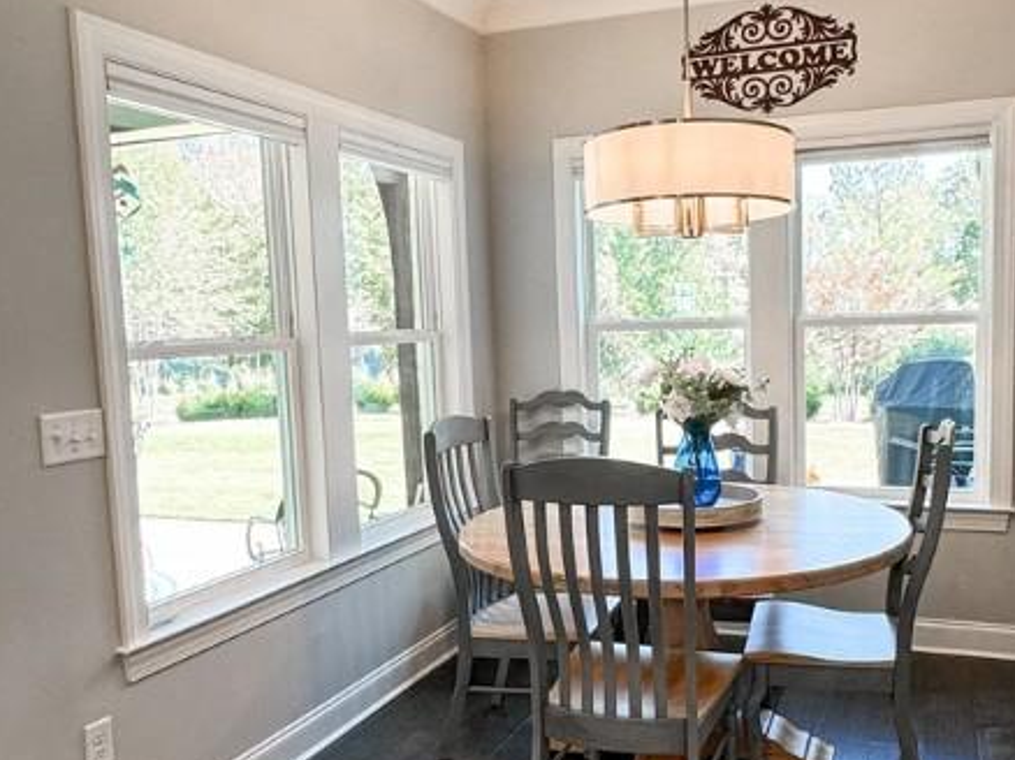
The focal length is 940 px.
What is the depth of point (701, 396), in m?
2.734
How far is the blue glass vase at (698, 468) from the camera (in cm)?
285.5
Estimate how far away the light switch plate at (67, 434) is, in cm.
219.7
